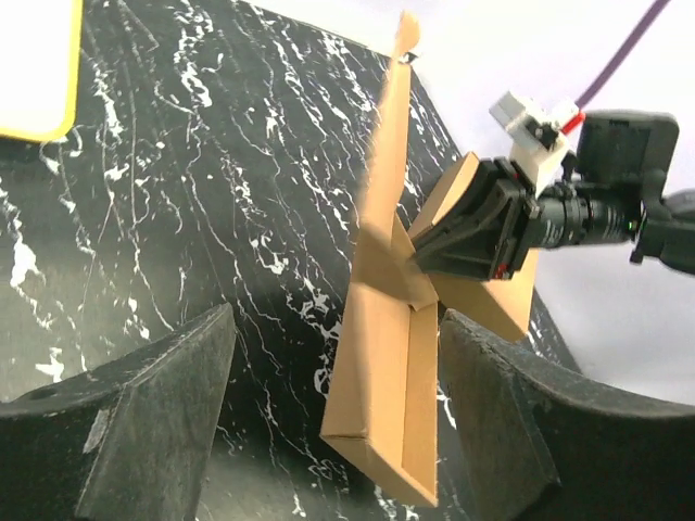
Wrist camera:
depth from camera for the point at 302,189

46.6 centimetres

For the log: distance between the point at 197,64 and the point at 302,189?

17.3 centimetres

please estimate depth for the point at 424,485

32.4 centimetres

